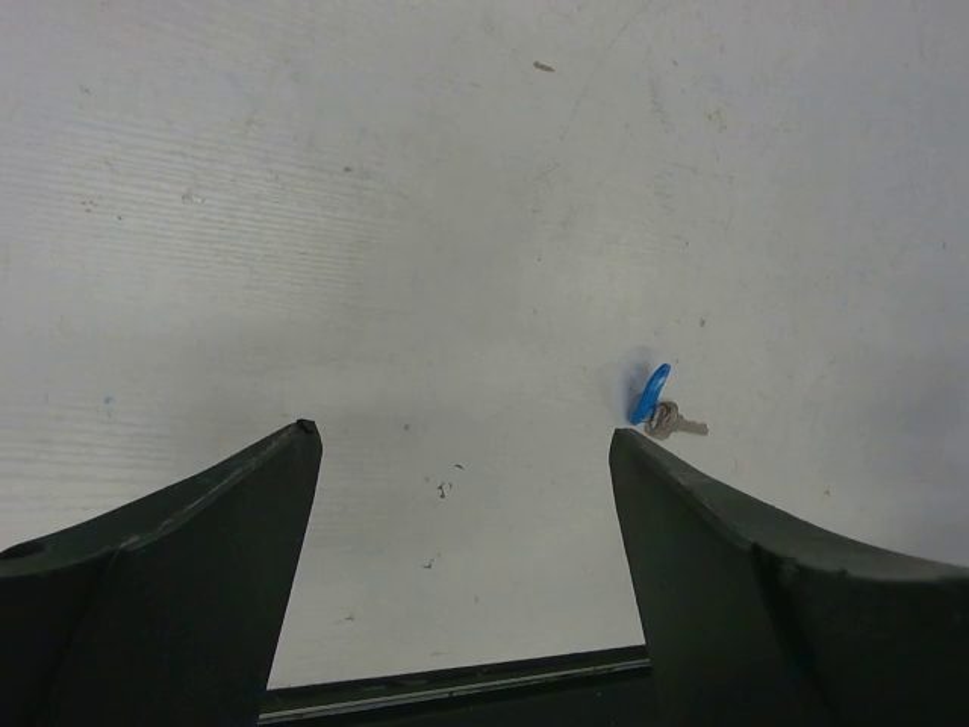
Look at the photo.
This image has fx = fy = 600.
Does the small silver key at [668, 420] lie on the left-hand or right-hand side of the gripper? My answer: right.
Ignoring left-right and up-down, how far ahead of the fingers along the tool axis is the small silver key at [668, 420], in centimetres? Around 13.9 centimetres to go.
